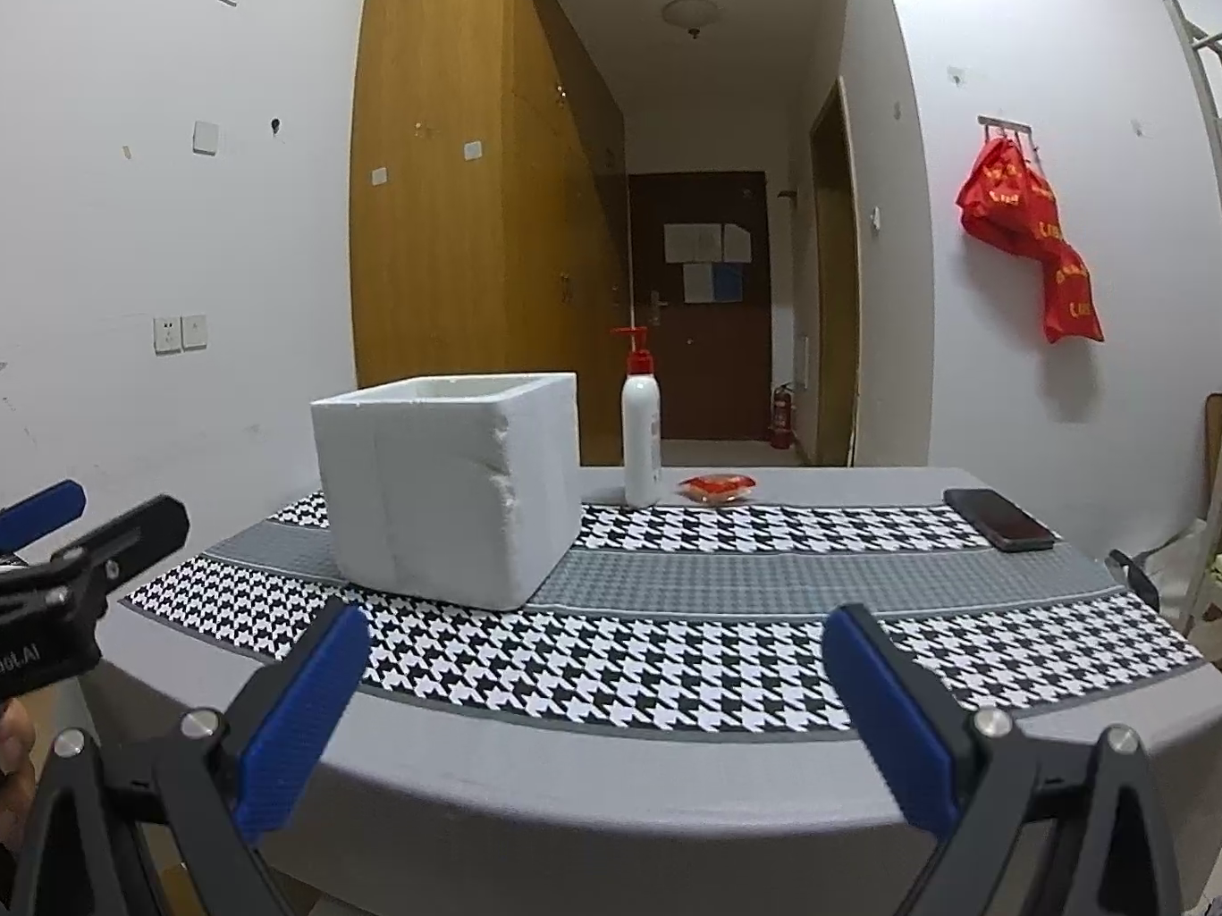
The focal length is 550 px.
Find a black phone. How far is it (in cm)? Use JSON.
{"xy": [1012, 532], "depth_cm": 42.7}
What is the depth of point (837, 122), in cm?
207.1
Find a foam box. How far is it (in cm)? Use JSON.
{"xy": [450, 479], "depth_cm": 38.2}
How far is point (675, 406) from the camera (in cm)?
417.3
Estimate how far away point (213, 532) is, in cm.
117.6
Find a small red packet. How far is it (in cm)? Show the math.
Pixel: (714, 487)
Opposite edges: (679, 489), (752, 489)
Size in the image = 752 - 679 = 73 px
Real size ~ 8.7 cm
Depth = focal length * real size / size in the image = 550 * 8.7 / 73 = 65.5 cm
